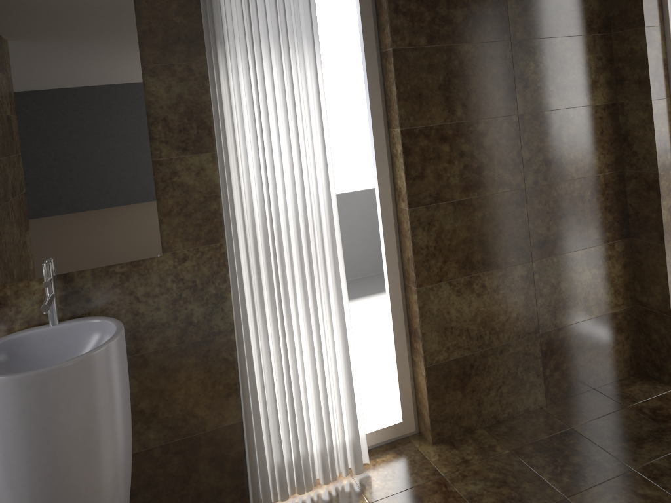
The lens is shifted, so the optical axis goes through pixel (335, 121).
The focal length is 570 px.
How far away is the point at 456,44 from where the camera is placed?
8.56 ft

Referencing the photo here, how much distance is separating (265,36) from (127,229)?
2.97 ft

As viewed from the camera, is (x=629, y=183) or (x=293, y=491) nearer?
(x=293, y=491)

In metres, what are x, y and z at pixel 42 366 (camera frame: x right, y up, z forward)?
(-0.99, -0.83, 1.92)

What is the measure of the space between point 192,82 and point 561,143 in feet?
5.93

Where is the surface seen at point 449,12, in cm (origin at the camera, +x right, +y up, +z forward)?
(52, 50, 260)

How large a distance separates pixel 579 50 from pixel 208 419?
2.39 meters

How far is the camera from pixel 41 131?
78.8 inches

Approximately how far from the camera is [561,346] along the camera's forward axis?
110 inches

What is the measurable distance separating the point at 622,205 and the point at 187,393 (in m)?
2.28

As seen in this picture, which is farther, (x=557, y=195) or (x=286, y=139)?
(x=557, y=195)

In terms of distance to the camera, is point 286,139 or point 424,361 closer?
point 286,139

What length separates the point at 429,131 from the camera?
255 centimetres

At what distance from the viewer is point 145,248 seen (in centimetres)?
211

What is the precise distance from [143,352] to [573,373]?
2.07 meters

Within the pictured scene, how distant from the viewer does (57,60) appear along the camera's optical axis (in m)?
2.02

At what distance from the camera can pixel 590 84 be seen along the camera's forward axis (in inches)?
113

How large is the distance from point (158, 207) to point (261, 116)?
52 cm

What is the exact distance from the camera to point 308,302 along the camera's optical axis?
2.30 metres

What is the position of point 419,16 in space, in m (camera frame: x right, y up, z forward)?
(0.38, 0.47, 2.54)

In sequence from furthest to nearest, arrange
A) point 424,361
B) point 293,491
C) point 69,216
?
1. point 424,361
2. point 293,491
3. point 69,216

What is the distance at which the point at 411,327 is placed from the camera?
260cm

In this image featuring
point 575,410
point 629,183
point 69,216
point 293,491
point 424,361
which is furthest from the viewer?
point 629,183
